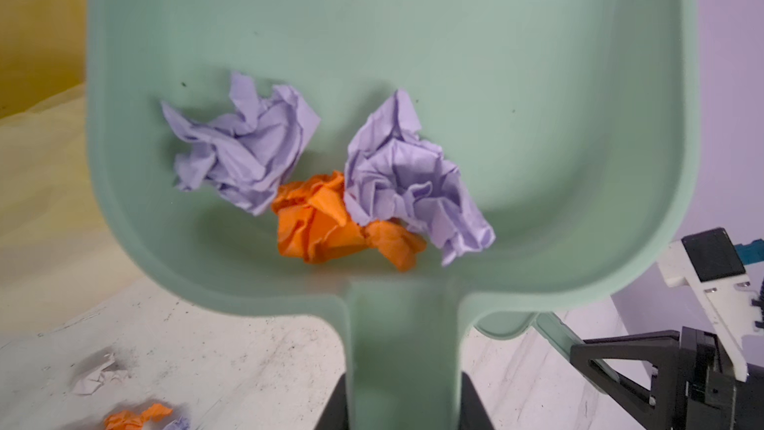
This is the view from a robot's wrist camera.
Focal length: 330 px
For the fingertips to be even with the dustpan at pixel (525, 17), the arm must advance 5.1 centimeters.
For the fingertips to be even with the orange scrap at pixel (317, 234), the arm must advance 2.2 centimeters.
With respect to the fingers, the orange scrap at pixel (317, 234) is located on the left.
